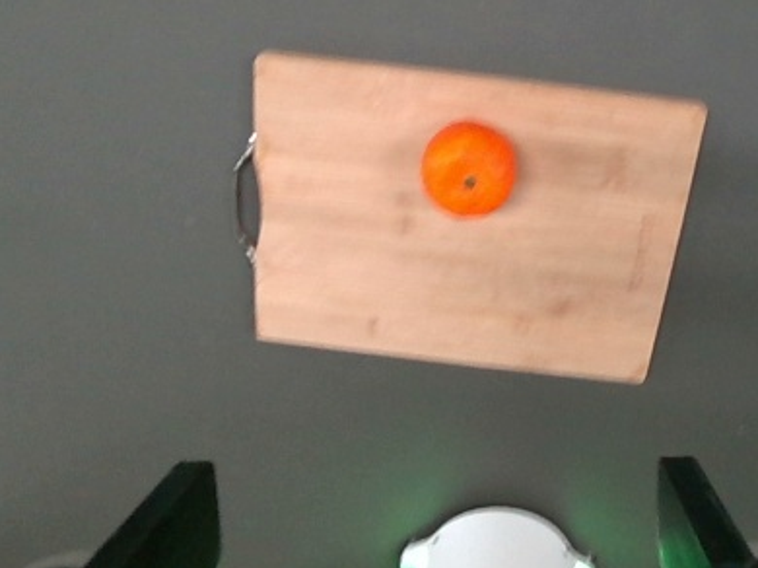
Suppose the cutting board at (549, 283) gets flicked horizontally so it leaves the picture as soon as possible. Does it go left or right?
[A] left
[B] right
B

After a quarter turn to the right, which edge would the cutting board at (549, 283) be closer to, the bottom or top?
[A] bottom
[B] top
A

